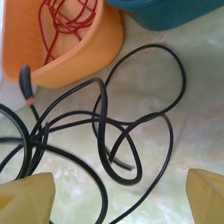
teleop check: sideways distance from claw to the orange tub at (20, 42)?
141 mm left or so.
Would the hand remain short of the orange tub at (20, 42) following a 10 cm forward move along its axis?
Yes.
